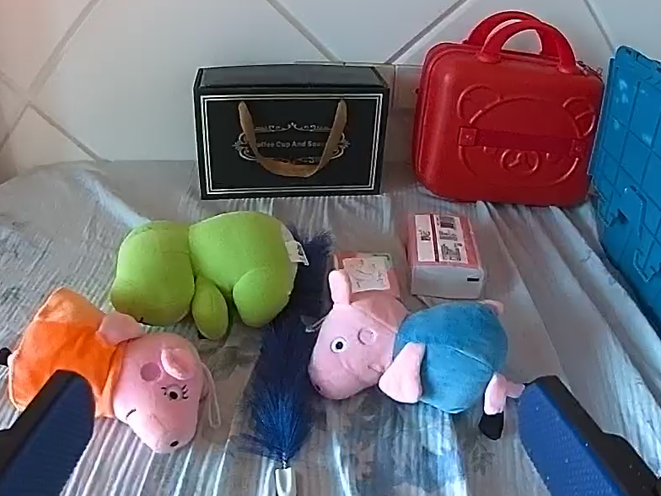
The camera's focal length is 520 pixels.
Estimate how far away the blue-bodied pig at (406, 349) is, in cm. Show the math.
Real size ≈ 18.2 cm
Opposite edges: (318, 331), (502, 369)
Size in the image = √((502 - 318)² + (369 - 331)²) = 188 px
Distance = focal length · real size / size in the image = 520 · 18.2 / 188 = 50.3 cm
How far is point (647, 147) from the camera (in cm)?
51.8
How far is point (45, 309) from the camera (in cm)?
45.8
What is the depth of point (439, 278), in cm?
61.6
